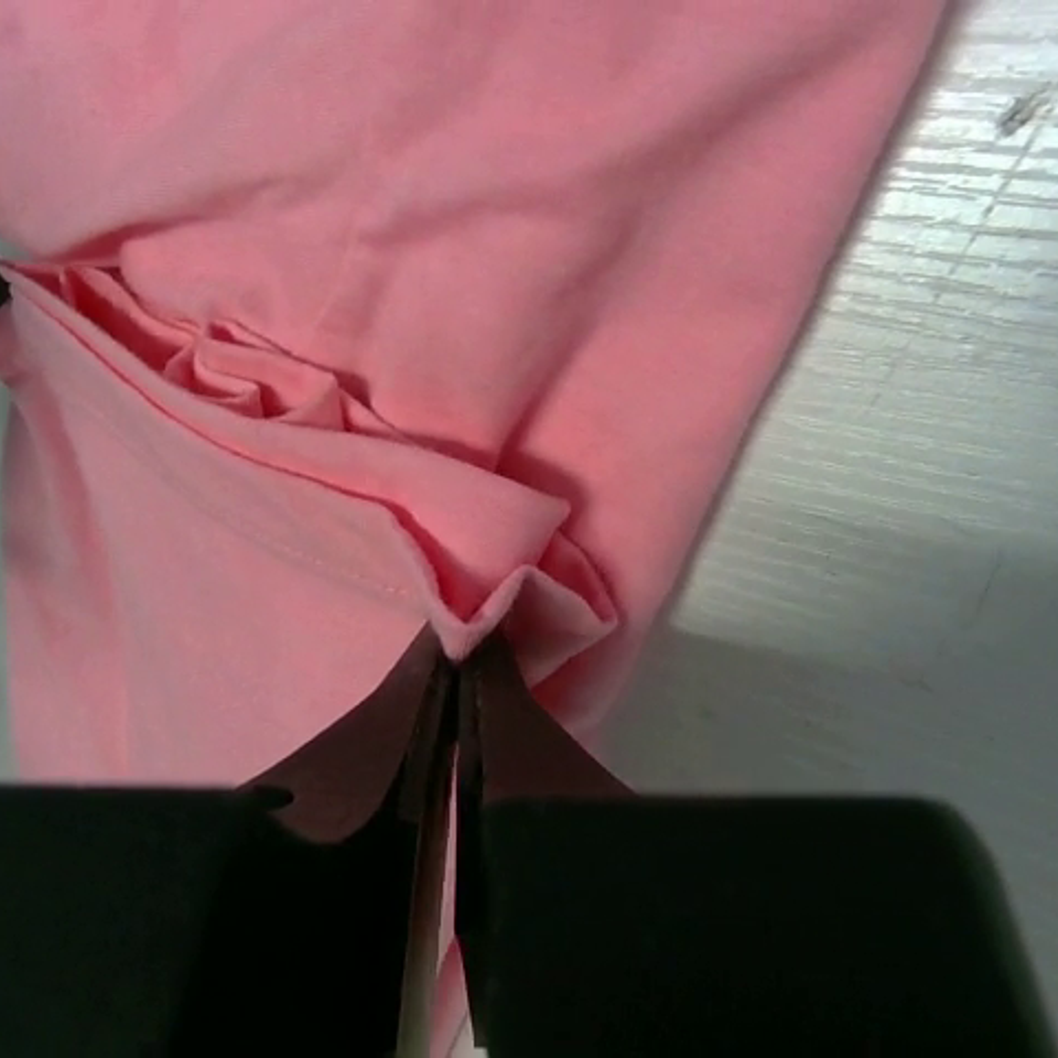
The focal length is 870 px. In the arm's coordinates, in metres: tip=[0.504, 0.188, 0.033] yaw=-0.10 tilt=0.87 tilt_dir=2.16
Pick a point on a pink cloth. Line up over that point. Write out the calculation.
Pink cloth: pixel (408, 307)
Where the gripper would land: (520, 613)
Gap right in the image ≈ -0.018 m
Gap up in the image ≈ 0.056 m
Image right, in the arm's axes = (cos(yaw), sin(yaw)) = (cos(-0.10), sin(-0.10)) = (0.995, -0.100)
Image up, in the arm's axes = (-sin(yaw), cos(yaw)) = (0.100, 0.995)
Move = gap right × image right + gap up × image up = -0.018 × (0.995, -0.100) + 0.056 × (0.100, 0.995) = (-0.012, 0.058) m
New position = tip + move = (0.504, 0.188) + (-0.012, 0.058) = (0.492, 0.246) m
Distance to move = √((-0.012)² + 0.058²) = 0.059 m
Already lined up (within 0.02 m)? 0.059 ≥ 0.02, so no
